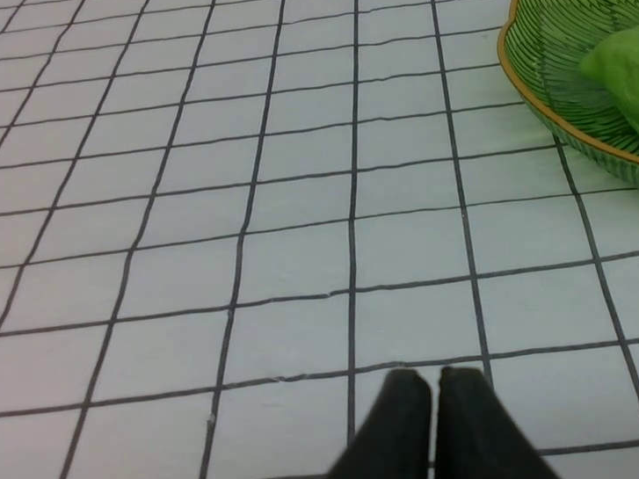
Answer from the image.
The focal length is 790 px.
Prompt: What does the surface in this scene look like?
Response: It is a white surface with a grid of dark lines.

Prompt: How far is the green plate at column 559, row 127 from where the picture was taken (m)?
Response: 0.307 meters

Prompt: Please compute the straight-line distance between the green plate at column 559, row 127 and the surface at column 204, row 264. (Unit: m)
Response: 0.158 meters

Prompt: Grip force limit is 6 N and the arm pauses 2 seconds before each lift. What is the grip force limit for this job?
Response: 6 N

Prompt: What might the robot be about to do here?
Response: It's not certain, but it may be about to pick up or place something in the green basket-like item.

Prompt: Camera-to-surface at column 520, row 356 range (m)?
Response: 0.273 meters

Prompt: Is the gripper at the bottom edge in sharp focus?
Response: No, the dark gripper tips look blurry.

